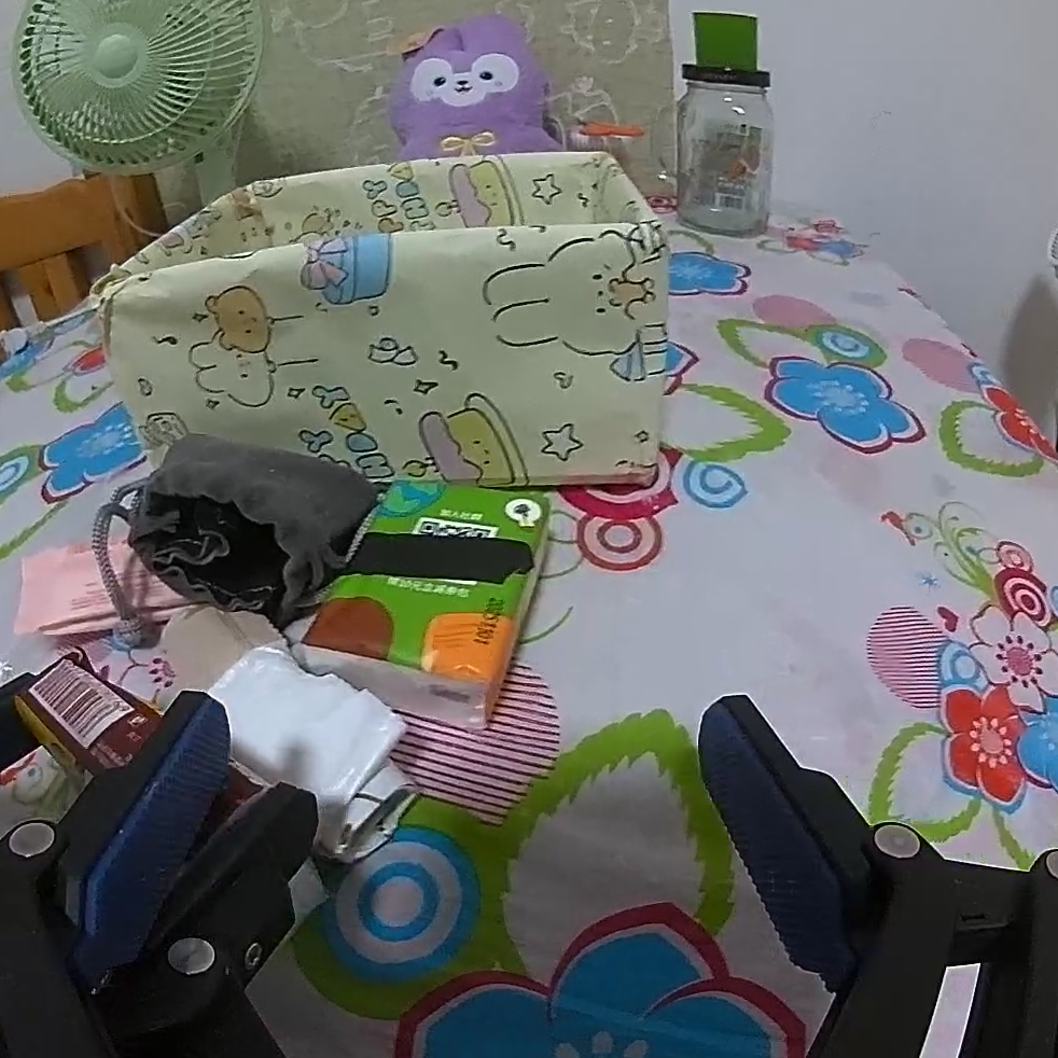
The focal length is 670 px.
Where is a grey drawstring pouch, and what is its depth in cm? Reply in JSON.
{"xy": [238, 526], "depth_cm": 18.7}
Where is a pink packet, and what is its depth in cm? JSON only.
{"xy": [65, 599], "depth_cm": 19.8}
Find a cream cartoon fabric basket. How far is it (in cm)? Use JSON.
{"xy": [429, 317], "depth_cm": 19.5}
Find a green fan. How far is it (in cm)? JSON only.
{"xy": [142, 35], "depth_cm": 34.0}
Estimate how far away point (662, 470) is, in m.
0.247
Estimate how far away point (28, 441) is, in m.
0.332
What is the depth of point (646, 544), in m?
0.217
